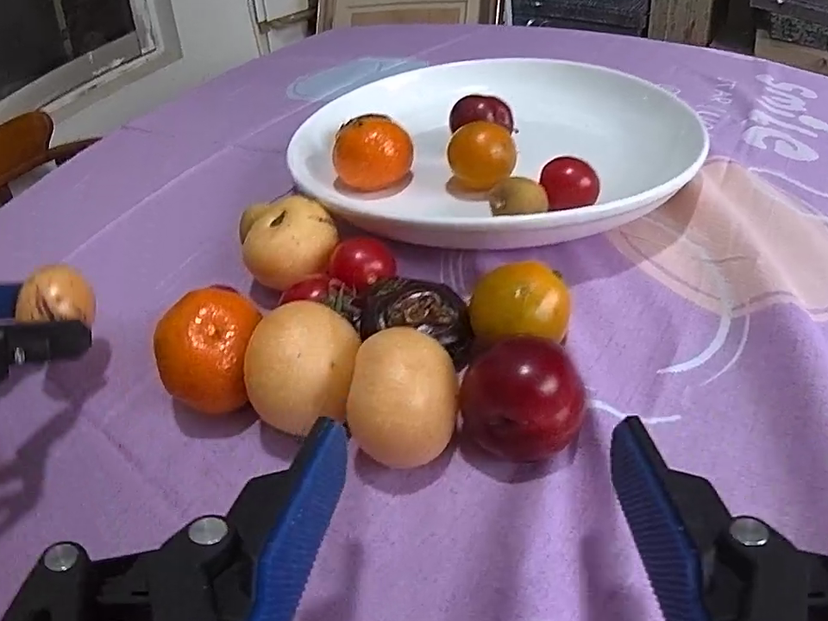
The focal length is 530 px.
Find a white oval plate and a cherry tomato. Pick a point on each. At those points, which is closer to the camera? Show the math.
White oval plate: pixel (642, 141), depth: about 32.9 cm
Cherry tomato: pixel (570, 184), depth: about 25.2 cm
Depths: 25.2 < 32.9
Closer: cherry tomato
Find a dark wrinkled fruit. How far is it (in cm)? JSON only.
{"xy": [422, 304], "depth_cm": 20.4}
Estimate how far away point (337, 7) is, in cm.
146.4
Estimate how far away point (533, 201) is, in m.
0.243
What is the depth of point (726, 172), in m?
0.313
